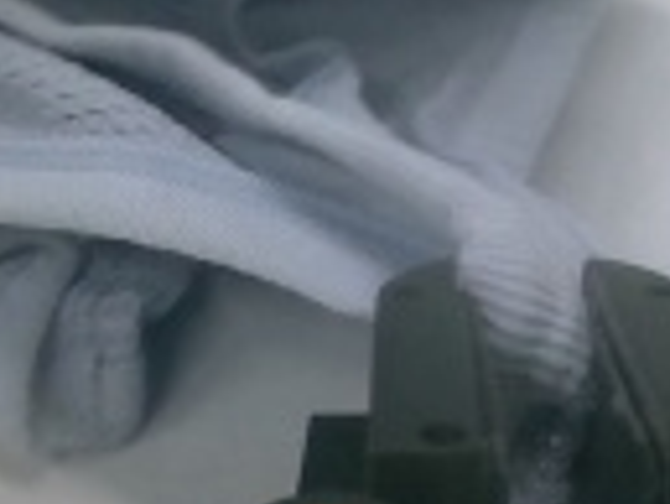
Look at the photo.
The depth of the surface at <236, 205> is 138 millimetres.
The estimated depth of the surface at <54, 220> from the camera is 139 millimetres.
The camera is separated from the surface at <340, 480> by 82 millimetres.
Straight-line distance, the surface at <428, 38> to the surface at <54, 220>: 89 millimetres.
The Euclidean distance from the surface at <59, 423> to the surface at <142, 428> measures 14 millimetres.
